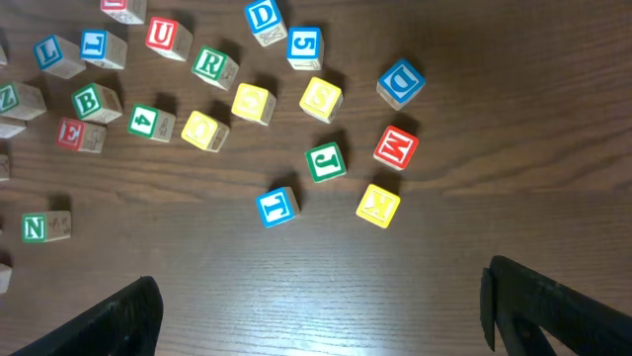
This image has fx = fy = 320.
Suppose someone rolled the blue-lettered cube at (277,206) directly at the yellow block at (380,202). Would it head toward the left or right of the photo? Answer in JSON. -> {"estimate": "right"}
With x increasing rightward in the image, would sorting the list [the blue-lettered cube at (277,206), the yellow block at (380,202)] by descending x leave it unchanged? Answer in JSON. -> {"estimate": "no"}
